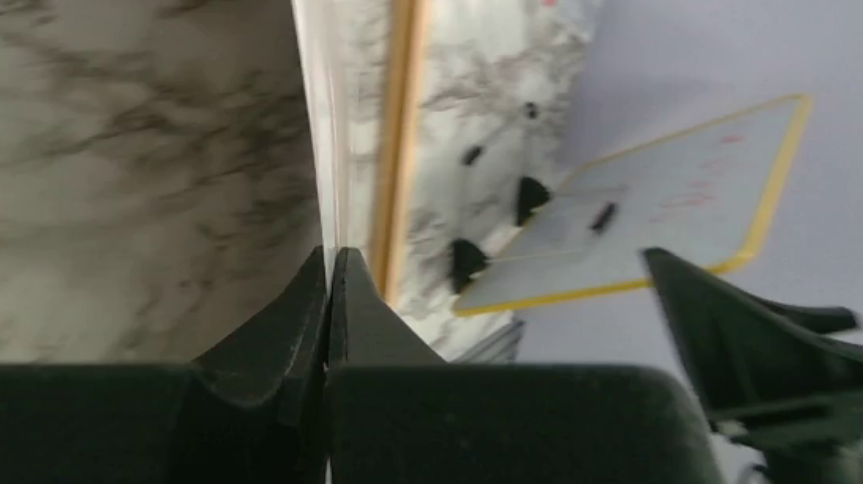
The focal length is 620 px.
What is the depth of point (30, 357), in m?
0.286
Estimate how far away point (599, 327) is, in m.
0.840
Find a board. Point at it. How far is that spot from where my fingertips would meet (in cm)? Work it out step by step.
Where the fingertips would meet: pixel (337, 260), depth ≈ 14.9 cm
Board: pixel (694, 194), depth ≈ 54.6 cm
Forward = object depth - fingertip depth = 54.6 - 14.9 = 39.7 cm
Right of the fingertips ≈ 30.0 cm
Down from the fingertips ≈ -0.8 cm
Distance = √(forward² + right² + down²) = √(39.7² + 30.0² + (-0.8)²) = 49.8 cm
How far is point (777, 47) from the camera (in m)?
0.689
